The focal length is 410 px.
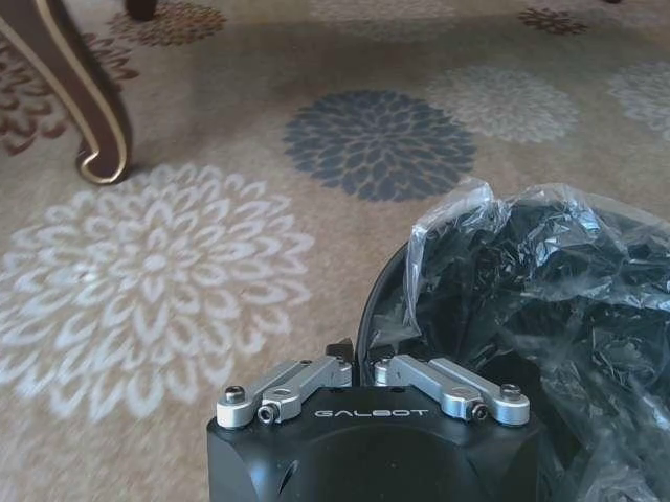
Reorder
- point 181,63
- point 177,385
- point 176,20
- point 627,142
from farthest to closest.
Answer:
point 176,20 → point 181,63 → point 627,142 → point 177,385

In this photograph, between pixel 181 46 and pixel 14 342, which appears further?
pixel 181 46

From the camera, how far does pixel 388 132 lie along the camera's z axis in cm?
83.3

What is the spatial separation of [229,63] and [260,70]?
0.083m

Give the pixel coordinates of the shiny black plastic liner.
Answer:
(523,283)

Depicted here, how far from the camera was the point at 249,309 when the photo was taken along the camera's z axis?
0.550 metres

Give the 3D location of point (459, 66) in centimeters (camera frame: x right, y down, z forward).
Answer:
(30.7, -48.3, 103.7)

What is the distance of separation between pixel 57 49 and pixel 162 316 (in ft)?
1.216

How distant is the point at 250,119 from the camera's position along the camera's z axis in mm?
836

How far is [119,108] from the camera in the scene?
0.626m

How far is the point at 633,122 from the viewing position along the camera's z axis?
0.906 metres

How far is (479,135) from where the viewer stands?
33.07 inches

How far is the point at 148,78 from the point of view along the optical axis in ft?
3.023

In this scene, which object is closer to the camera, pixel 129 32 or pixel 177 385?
pixel 177 385

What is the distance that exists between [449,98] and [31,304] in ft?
2.861

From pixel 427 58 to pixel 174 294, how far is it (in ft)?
2.889

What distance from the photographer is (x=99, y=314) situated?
532 mm

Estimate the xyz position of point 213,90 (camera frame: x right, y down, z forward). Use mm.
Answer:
(-273, -367, 903)
